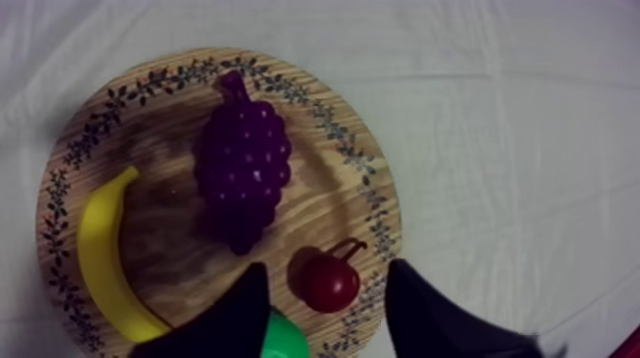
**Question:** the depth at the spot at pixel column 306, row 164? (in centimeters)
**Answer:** Around 32.0 cm.

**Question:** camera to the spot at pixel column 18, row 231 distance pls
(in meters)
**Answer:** Depth: 0.246 m.

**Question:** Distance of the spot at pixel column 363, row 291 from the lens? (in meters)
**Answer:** The camera is 0.329 m from the spot at pixel column 363, row 291.

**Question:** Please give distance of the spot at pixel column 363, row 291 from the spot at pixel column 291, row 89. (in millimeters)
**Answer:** 193 mm

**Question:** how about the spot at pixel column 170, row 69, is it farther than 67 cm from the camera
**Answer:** No.

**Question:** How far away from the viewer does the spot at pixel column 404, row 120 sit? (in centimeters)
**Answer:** The camera is 35.4 cm from the spot at pixel column 404, row 120.

